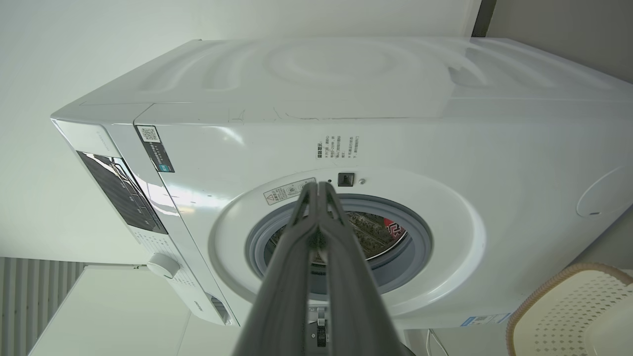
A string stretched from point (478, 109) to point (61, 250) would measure 2189 mm.
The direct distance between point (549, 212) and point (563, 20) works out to 443 mm.
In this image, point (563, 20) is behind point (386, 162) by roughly 188 mm.
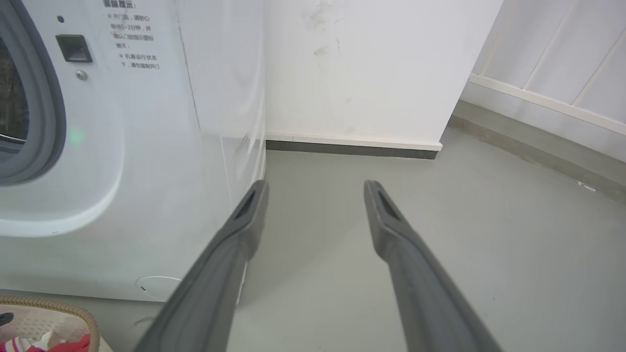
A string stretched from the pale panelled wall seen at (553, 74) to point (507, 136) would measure 394 mm.
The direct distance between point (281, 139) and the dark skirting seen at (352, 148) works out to 284 mm.
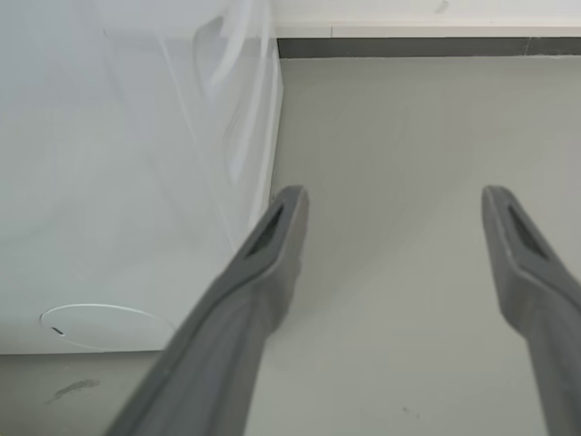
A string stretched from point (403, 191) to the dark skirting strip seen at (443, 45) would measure 376 mm.
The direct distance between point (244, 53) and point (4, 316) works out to 343 mm.
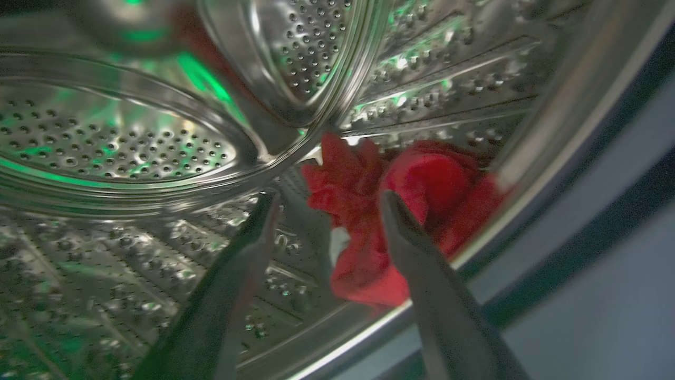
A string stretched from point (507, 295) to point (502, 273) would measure 11 mm.
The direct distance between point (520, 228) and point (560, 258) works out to 20 mm.
